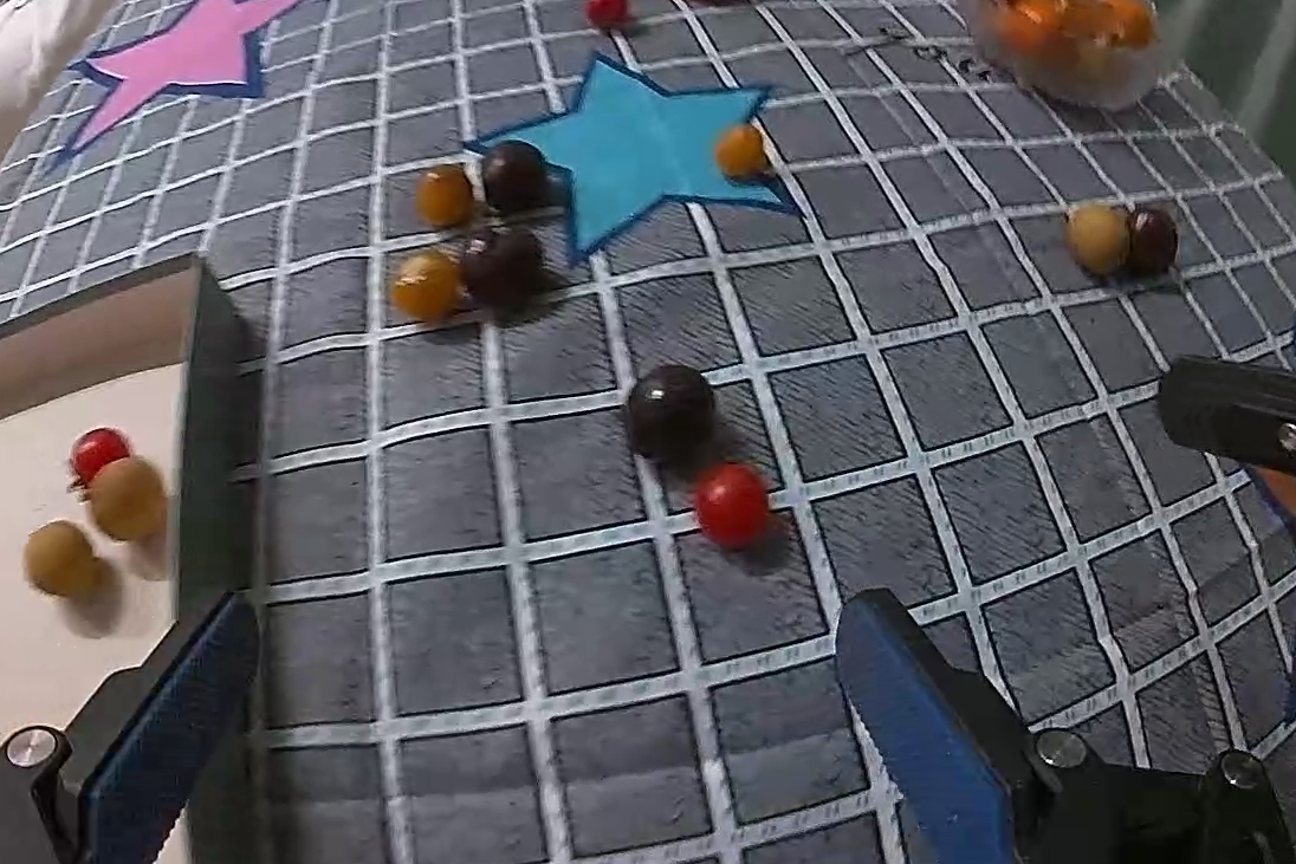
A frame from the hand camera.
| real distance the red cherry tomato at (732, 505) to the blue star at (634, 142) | 16.3 cm |
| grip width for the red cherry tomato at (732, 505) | 1.9 cm |
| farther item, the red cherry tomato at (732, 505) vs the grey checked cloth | The red cherry tomato |
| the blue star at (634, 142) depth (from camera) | 27.8 cm |
